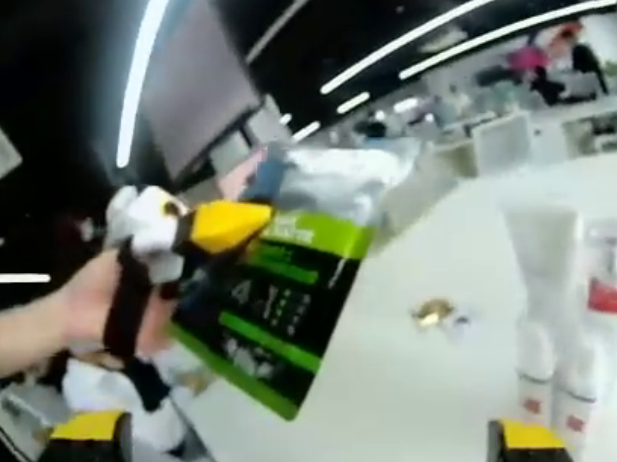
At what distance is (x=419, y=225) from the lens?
880mm

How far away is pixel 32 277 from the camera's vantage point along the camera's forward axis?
3181mm

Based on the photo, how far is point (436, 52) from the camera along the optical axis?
3601mm

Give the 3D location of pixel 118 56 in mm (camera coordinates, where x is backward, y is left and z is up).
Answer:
(-2209, 1660, 1645)

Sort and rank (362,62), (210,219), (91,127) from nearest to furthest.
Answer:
(210,219) → (91,127) → (362,62)

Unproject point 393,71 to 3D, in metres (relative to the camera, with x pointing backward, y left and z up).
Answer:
(-4.010, -1.187, 2.270)

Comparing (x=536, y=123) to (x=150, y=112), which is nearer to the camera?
(x=150, y=112)

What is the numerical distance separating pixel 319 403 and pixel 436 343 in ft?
0.564

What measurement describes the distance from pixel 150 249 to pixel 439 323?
38.2cm

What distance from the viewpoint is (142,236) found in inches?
7.74

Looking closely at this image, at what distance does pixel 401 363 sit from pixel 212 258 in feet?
0.975

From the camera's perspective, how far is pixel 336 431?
0.309 m

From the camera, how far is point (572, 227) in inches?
5.86

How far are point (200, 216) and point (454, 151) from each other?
2.677 meters

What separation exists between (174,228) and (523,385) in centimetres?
26.7

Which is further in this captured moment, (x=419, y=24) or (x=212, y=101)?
(x=419, y=24)

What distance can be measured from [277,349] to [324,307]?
0.095 ft

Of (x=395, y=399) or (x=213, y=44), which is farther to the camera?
(x=213, y=44)

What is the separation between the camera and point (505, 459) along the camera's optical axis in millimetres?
60

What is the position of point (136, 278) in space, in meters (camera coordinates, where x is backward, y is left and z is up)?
(-0.219, 0.131, -0.033)

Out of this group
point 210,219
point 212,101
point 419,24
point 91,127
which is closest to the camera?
point 210,219

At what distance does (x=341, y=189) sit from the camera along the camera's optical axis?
17.1 centimetres

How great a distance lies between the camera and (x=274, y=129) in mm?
4506
